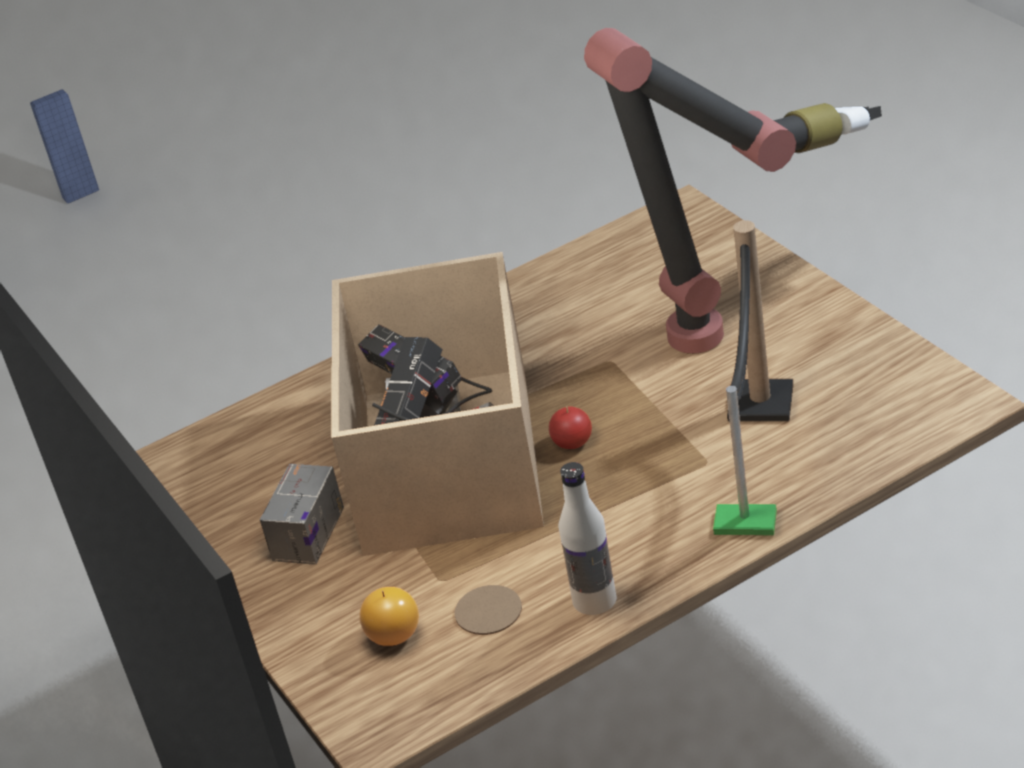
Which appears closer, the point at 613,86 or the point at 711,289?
the point at 613,86

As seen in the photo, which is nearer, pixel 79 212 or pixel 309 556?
pixel 309 556

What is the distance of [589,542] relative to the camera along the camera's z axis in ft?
8.415

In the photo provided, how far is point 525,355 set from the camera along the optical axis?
10.244 ft

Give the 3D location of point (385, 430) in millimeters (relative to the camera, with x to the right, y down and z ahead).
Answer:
(-171, 63, 2671)

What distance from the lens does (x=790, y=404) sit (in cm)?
291.0

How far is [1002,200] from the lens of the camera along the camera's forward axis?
14.649 feet

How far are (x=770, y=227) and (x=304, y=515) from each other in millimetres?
2035

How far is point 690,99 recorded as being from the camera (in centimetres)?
279.1

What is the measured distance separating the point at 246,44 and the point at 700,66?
1352 millimetres

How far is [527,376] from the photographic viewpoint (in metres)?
3.079

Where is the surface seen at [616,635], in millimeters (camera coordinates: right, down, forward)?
(138, 332, 2606)

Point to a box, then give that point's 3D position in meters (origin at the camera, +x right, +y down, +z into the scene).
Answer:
(302,514), at (-0.294, 0.183, 2.771)

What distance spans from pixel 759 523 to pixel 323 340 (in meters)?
1.906

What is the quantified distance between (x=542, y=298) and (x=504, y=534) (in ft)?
1.869

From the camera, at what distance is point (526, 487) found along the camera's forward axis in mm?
2749

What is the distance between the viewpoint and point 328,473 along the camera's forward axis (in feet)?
9.299

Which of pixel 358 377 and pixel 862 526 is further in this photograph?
pixel 862 526
